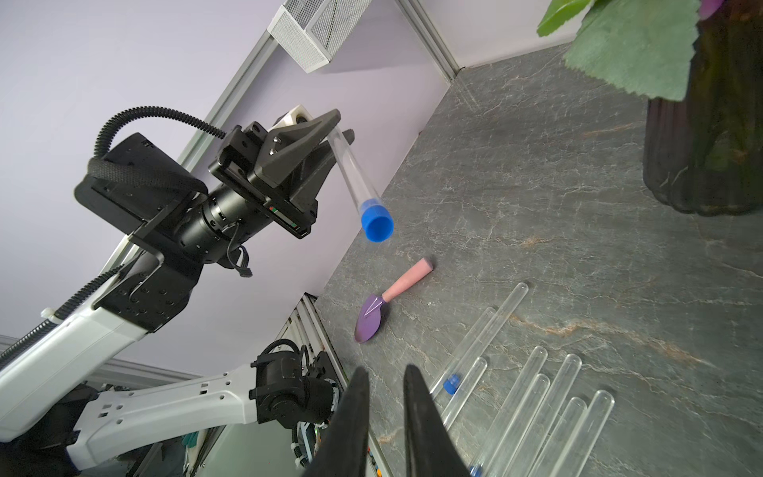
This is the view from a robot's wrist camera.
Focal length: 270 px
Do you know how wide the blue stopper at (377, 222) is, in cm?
1.5 centimeters
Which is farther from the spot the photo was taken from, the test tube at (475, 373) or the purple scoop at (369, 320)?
the purple scoop
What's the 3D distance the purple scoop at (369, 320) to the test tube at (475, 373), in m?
0.208 meters
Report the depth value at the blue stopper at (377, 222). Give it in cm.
12.9 centimeters
